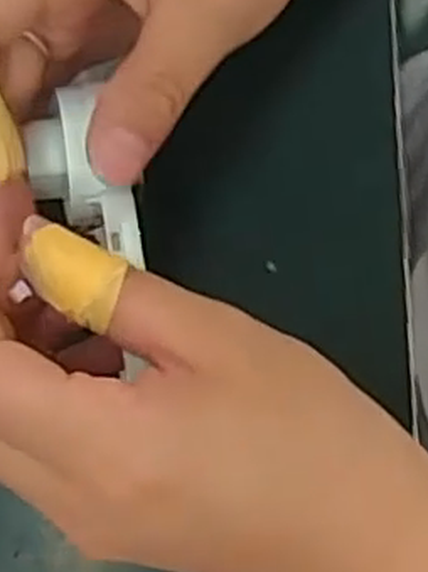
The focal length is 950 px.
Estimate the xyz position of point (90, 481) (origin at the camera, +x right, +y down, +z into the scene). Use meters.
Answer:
(-0.025, 0.040, 0.190)

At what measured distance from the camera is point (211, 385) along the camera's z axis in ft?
0.659

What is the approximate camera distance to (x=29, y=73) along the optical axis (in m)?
0.248

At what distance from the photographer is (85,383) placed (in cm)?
19.4

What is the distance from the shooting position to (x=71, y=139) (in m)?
0.252

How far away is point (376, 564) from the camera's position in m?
0.215

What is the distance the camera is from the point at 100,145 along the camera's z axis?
0.769 ft

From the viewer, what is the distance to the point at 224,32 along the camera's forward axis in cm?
24.0

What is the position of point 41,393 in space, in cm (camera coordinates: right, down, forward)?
(-3.5, 2.2, 18.8)

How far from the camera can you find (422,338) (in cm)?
40.4

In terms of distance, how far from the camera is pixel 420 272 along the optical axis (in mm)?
416
